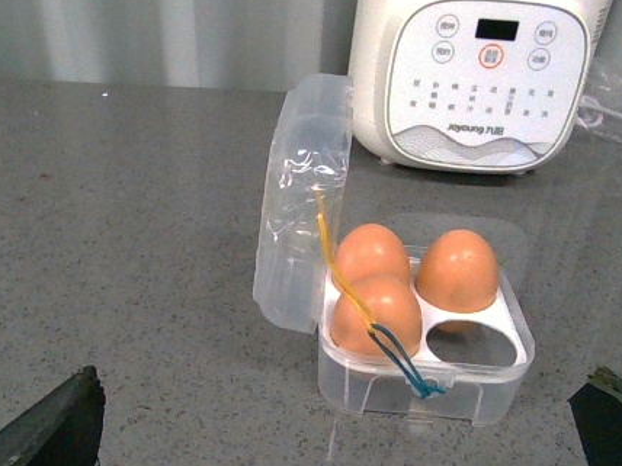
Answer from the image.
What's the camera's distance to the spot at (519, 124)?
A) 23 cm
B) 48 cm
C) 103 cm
B
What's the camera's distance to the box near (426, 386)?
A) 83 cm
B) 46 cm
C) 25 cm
C
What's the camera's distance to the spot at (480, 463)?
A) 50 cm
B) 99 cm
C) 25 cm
C
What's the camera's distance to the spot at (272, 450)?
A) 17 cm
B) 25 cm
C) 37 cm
B
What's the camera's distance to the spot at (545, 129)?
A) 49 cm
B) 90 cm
A
